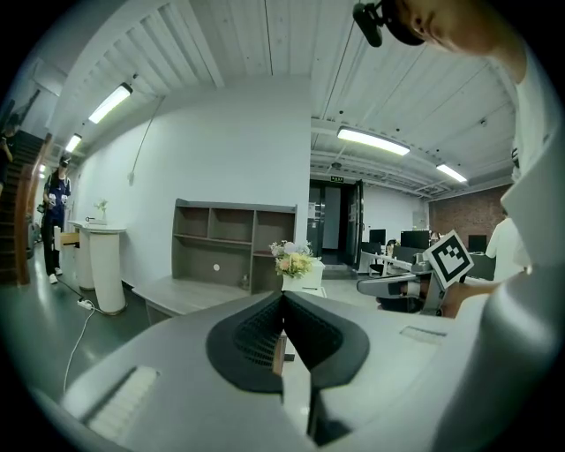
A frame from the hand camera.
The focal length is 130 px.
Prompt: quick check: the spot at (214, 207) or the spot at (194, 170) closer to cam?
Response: the spot at (214, 207)

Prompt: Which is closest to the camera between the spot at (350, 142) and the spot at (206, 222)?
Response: the spot at (206, 222)

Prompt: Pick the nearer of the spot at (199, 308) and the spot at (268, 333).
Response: the spot at (268, 333)

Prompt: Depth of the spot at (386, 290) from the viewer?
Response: 16.2 centimetres

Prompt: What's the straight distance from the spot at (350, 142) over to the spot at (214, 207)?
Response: 248.1 centimetres

